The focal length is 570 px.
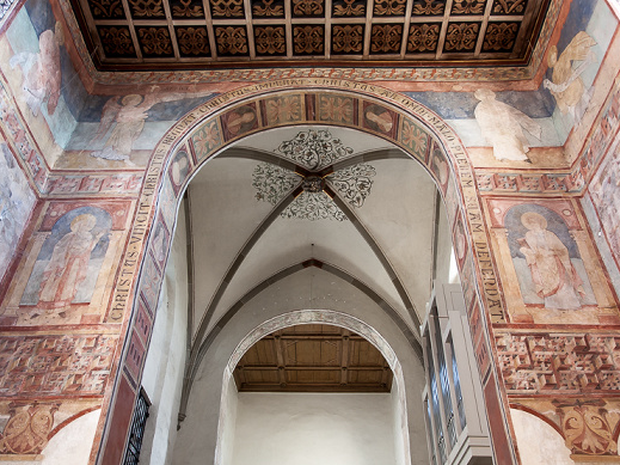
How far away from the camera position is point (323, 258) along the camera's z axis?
14.1 meters

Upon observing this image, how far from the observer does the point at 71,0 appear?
8.64m

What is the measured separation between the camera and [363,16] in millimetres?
9208

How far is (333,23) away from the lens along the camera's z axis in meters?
9.28

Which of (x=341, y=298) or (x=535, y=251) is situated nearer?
(x=535, y=251)

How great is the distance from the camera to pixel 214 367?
12873mm

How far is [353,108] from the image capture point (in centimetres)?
955

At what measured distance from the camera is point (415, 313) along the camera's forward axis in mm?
13183

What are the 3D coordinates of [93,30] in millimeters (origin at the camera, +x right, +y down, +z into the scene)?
(-3456, -3225, 9174)

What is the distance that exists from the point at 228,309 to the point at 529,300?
8415mm

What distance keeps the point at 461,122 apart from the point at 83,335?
602cm

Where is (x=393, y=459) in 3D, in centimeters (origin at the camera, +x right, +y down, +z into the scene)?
(245, 667, 1682)

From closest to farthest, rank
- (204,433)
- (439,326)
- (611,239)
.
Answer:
(611,239), (439,326), (204,433)

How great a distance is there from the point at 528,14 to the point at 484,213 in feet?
12.4

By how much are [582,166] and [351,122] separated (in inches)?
147

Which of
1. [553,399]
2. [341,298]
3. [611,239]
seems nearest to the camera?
[553,399]

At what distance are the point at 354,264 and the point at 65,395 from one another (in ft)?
28.9

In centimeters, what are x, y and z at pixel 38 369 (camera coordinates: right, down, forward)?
(-288, 146, 606)

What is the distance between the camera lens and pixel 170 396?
11841mm

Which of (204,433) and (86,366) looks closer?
(86,366)

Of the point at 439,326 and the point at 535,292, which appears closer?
the point at 535,292

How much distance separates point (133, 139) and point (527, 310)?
5.94m

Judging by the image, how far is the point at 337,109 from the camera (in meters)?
9.65
